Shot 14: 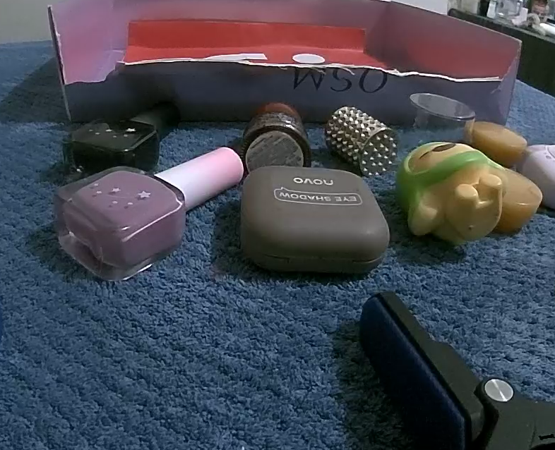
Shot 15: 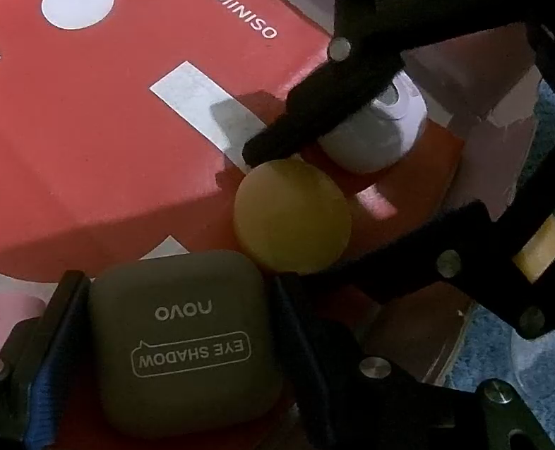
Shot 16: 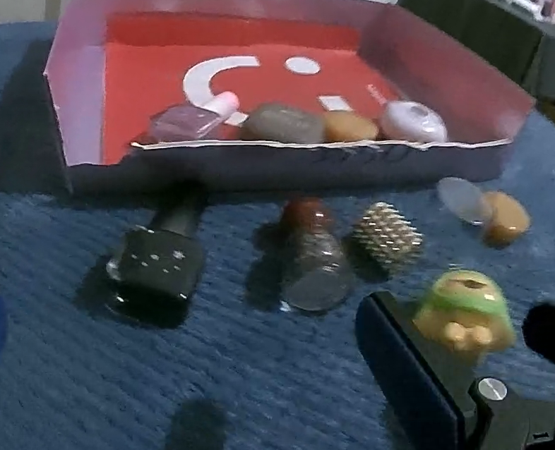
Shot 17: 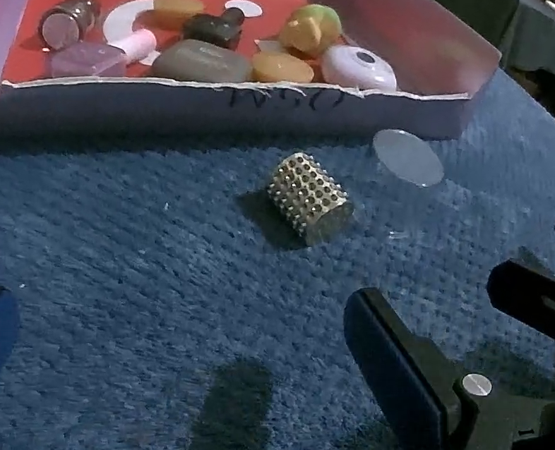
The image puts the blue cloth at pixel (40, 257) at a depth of 5.3 inches.
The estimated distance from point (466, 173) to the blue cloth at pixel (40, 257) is 9.4 inches.
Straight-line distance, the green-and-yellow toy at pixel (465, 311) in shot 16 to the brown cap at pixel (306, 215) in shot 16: 3.3 inches.
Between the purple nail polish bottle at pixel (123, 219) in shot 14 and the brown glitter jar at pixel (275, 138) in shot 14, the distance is 3.2 inches.
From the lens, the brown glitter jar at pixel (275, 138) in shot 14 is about 7.1 inches away.
